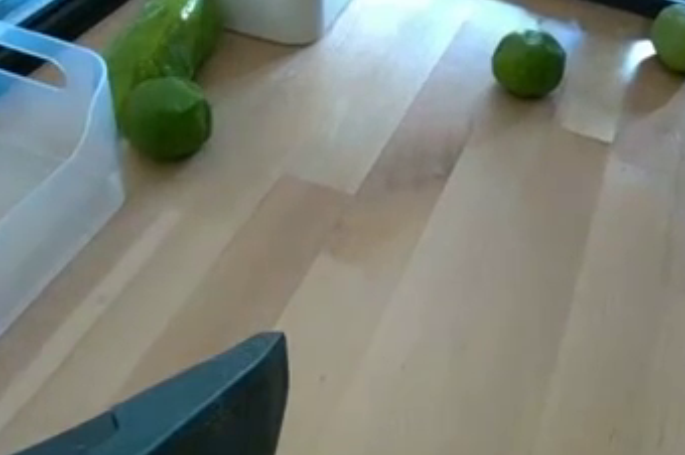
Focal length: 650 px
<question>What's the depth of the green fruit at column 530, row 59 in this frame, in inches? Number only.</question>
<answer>18.0</answer>
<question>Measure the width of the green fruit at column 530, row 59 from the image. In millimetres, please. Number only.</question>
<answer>51</answer>
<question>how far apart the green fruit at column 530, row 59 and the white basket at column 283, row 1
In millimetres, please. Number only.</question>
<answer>181</answer>
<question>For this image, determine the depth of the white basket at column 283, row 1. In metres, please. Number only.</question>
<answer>0.463</answer>
